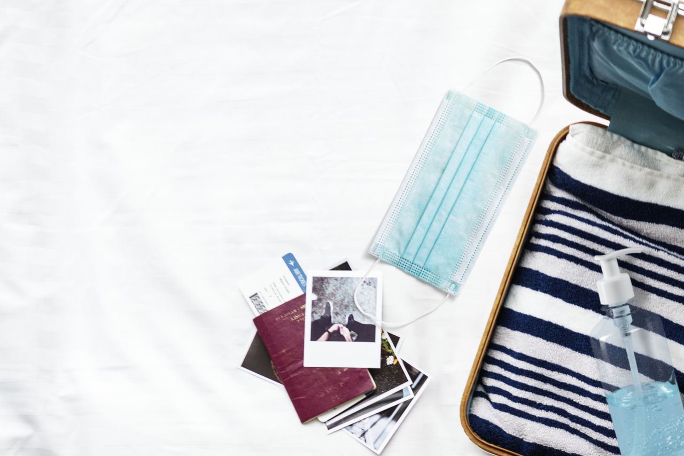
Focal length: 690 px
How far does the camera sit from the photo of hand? 716 millimetres
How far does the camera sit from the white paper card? 724 millimetres
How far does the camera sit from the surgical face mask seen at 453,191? 722 millimetres
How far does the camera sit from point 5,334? 728 millimetres
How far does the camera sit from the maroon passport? 710 millimetres
